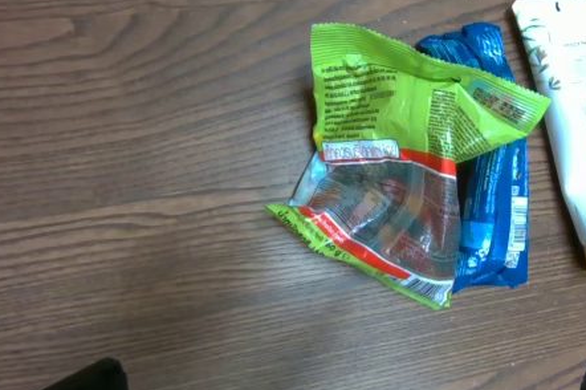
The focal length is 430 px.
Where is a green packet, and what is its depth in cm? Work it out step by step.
Position in the image: (418, 112)
Opposite edges: (336, 257), (434, 59)
Apparent span = √((434 − 336)² + (257 − 59)²) = 221 px
Actual span ≈ 12.9 cm
Depth = focal length × actual span ÷ apparent span = 430 × 12.9 ÷ 221 = 25.1 cm
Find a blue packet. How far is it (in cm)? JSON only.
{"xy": [495, 208], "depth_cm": 28.0}
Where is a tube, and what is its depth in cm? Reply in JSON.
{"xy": [560, 20], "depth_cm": 31.6}
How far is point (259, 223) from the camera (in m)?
0.288
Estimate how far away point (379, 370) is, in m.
0.299
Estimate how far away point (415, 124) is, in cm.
24.7
